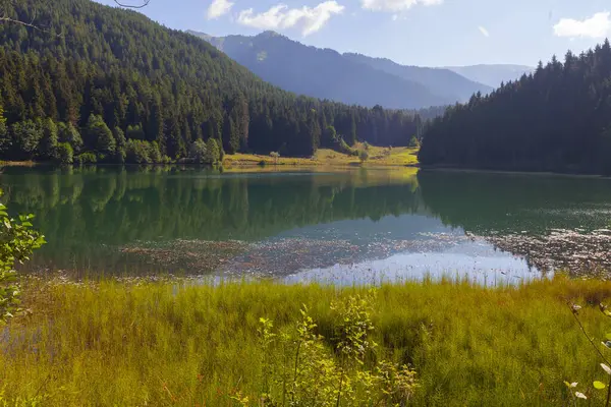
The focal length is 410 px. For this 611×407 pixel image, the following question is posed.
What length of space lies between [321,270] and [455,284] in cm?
791

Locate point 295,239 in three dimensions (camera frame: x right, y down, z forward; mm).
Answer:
(-688, 2572, 29391)

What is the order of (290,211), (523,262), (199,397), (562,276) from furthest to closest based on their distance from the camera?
(290,211)
(523,262)
(562,276)
(199,397)

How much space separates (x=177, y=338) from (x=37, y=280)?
10.6m

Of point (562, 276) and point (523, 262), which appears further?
point (523, 262)

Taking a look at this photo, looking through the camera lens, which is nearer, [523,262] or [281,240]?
[523,262]

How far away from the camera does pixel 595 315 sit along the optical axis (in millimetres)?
10039

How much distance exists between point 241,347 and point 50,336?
15.1 ft

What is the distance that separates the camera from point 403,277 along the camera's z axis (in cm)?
1952

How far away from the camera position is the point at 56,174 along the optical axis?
258 feet

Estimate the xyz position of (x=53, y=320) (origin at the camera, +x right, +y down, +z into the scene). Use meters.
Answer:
(-6.64, 3.07, 10.88)

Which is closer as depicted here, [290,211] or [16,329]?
[16,329]

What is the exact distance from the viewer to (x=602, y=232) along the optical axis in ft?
105

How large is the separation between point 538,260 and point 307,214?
22.4m

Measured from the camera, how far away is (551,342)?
8.31 m

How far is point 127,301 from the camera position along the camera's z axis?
38.4ft

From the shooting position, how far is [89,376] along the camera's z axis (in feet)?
23.8

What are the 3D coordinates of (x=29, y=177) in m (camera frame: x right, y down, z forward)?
(-46.14, -4.33, 68.94)

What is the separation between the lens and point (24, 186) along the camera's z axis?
55.7m

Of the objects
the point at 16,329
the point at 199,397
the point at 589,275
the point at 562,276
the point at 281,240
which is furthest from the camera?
the point at 281,240

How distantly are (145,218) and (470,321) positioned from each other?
3298cm

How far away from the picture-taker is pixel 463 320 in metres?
9.78

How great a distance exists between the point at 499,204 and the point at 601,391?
154ft
